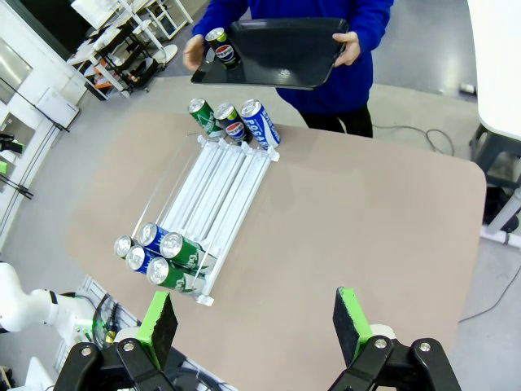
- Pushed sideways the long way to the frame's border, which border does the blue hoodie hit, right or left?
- left
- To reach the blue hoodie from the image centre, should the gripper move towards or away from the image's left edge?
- away from
